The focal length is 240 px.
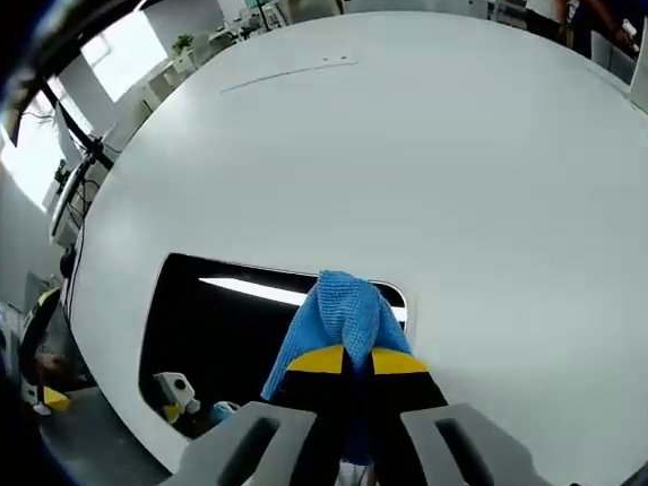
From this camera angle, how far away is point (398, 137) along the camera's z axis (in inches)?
7.86

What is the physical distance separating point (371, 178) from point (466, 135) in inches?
4.35

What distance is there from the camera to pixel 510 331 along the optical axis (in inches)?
4.18

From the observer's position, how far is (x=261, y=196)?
209 mm

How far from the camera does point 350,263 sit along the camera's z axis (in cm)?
15.6

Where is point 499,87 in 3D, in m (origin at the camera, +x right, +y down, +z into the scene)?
(0.239, -0.219, 0.210)

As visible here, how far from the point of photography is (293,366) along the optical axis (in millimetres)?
83

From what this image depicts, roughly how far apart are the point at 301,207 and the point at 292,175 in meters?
0.040

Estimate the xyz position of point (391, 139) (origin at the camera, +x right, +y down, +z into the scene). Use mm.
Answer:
(62, -97, 200)

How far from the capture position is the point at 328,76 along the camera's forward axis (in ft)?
0.982

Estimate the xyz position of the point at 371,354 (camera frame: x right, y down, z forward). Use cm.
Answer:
(1.9, 4.7, 9.2)

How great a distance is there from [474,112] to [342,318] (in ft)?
0.834

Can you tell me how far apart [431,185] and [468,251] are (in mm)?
60

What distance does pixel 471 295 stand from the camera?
125mm

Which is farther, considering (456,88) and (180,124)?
(180,124)

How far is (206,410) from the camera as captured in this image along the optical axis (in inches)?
5.08

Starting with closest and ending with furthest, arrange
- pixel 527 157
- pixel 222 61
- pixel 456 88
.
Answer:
pixel 527 157
pixel 456 88
pixel 222 61

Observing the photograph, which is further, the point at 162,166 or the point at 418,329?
the point at 162,166

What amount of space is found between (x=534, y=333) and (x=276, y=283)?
18.0 centimetres

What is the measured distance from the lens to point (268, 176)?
218 mm

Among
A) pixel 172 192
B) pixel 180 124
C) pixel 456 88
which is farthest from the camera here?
pixel 180 124

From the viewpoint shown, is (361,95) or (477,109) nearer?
(477,109)

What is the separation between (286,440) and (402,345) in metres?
0.072
